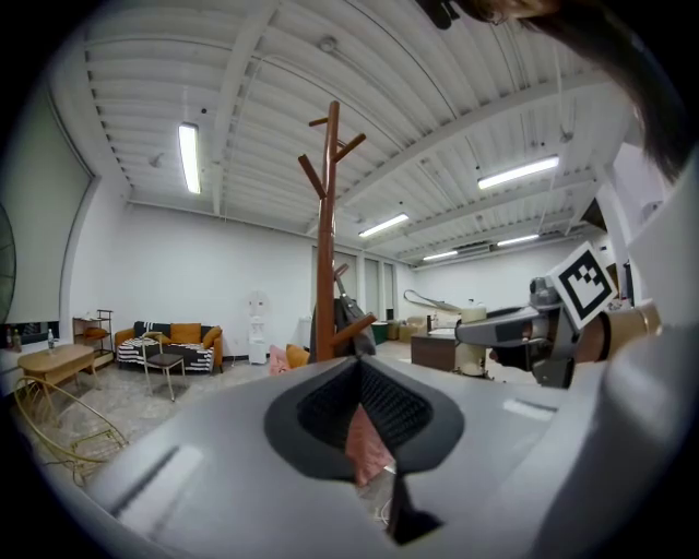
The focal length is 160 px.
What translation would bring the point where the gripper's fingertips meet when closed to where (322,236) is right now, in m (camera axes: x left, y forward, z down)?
(0.065, 0.189, -0.130)

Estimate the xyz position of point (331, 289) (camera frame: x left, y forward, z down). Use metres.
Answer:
(0.039, 0.290, 0.022)

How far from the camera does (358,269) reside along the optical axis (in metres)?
4.597

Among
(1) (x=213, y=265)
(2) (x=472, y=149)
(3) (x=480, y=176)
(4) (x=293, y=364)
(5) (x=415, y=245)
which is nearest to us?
(4) (x=293, y=364)

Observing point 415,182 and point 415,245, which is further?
point 415,245

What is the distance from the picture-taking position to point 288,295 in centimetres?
323.7

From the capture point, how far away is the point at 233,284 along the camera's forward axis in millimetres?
2612

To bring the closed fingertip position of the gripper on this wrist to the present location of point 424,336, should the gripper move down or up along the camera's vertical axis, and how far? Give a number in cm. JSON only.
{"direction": "down", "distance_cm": 52.9}

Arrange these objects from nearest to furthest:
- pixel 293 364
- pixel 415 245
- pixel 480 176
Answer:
pixel 293 364, pixel 480 176, pixel 415 245

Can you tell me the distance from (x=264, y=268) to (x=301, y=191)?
5.338 feet

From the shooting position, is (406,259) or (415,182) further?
(406,259)

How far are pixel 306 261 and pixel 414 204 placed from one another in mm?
2549

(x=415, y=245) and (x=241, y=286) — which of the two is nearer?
(x=241, y=286)

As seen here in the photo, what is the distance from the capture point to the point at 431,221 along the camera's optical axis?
10.695 feet

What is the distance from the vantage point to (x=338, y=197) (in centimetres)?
261.9

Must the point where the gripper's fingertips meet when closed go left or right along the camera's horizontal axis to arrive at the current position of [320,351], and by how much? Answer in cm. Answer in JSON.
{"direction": "left", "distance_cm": 6.4}

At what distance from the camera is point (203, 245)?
2.335 meters

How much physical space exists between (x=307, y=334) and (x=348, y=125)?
3360mm

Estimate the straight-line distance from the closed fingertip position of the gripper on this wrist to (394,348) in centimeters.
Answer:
368.1

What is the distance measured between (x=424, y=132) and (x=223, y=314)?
156.01 inches

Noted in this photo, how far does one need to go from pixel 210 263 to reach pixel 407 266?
17.115ft

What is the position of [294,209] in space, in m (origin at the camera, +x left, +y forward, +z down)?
(1.127, 2.913, -1.310)

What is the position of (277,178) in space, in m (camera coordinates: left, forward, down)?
(1.104, 2.076, -1.453)

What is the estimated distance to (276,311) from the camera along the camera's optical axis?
3.030 m

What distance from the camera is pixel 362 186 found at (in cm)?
220.1

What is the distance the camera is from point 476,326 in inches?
5.91

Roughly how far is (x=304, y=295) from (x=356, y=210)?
6.772ft
